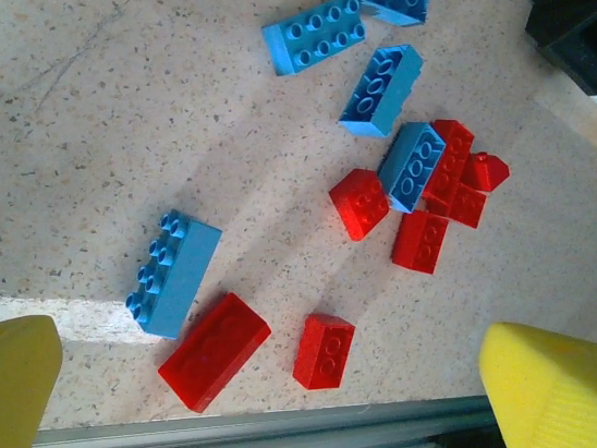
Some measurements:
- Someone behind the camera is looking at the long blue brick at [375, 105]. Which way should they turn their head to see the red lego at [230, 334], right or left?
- Left.
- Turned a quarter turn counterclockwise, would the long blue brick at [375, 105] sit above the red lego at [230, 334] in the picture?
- Yes.
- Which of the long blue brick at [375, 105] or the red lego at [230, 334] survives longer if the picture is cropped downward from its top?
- The red lego.
